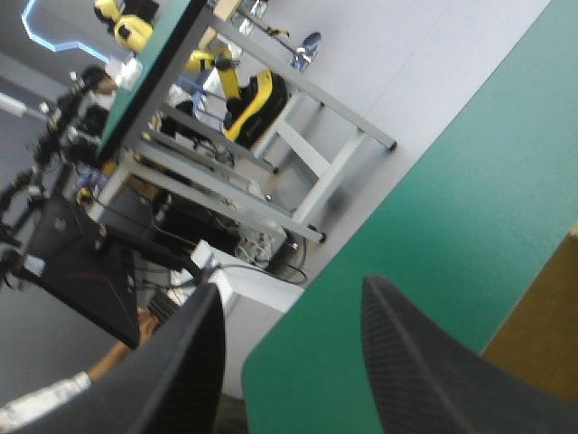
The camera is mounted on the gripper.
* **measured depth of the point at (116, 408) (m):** 0.07
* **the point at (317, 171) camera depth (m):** 2.07
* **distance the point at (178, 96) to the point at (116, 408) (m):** 3.65
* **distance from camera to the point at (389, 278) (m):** 0.56
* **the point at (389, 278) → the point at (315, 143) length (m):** 2.02
